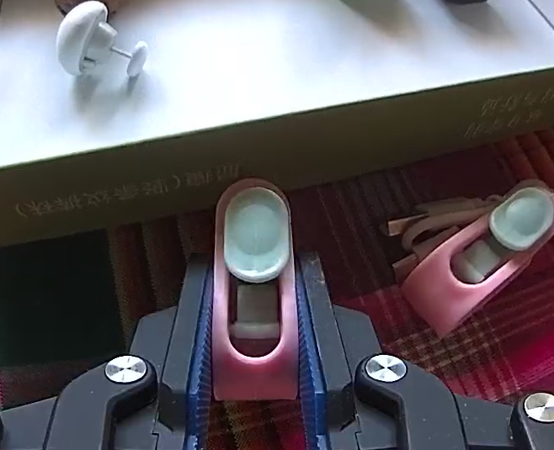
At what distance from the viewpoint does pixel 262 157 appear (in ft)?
0.423

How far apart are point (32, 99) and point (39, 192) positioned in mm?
62

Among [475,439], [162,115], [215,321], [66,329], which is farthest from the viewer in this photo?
[162,115]

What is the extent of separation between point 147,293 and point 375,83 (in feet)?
0.337

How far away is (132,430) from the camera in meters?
0.075

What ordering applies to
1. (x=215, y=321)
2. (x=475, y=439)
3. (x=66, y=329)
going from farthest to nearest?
(x=66, y=329) → (x=215, y=321) → (x=475, y=439)

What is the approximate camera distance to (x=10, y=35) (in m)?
0.174

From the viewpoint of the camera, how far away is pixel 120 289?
13.5cm

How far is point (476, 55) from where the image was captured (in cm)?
18.3

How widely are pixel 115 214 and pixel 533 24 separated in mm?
188

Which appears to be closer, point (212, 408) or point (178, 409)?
point (178, 409)

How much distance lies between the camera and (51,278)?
0.442 feet

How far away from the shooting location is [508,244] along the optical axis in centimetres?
12.3

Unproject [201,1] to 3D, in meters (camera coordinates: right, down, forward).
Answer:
(-0.029, -0.087, 0.189)

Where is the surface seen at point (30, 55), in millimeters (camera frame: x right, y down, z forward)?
(-92, -60, 169)

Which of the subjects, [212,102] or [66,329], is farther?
[212,102]

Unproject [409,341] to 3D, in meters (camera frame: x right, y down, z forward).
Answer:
(0.035, 0.032, 0.133)

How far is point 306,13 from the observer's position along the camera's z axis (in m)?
0.188

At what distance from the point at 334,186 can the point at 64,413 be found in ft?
0.342

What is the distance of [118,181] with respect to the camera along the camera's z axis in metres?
0.120

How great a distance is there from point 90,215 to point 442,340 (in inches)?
3.90

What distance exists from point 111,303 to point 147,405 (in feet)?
0.191

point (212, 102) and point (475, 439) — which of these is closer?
point (475, 439)
